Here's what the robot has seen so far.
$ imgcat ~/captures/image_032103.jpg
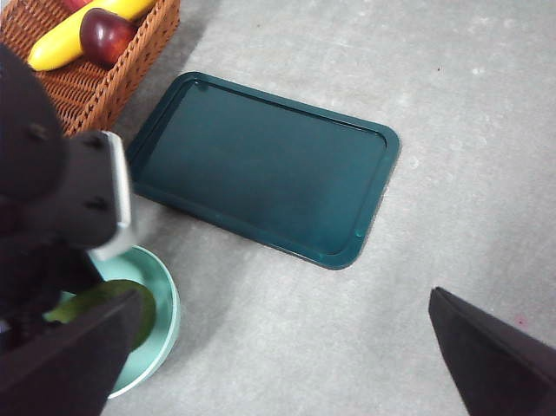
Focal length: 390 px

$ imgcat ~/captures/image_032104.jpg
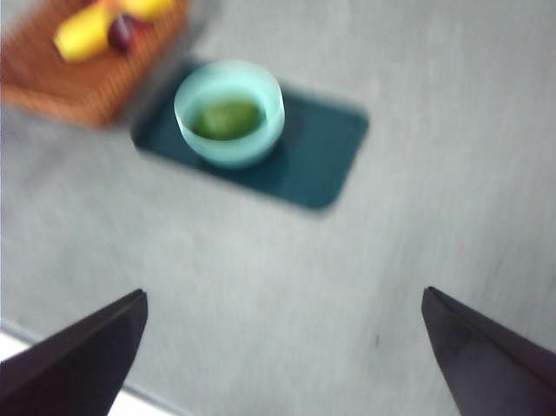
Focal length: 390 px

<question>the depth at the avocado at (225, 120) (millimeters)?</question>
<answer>433 mm</answer>
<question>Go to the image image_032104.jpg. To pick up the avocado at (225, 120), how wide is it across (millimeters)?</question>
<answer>46 mm</answer>
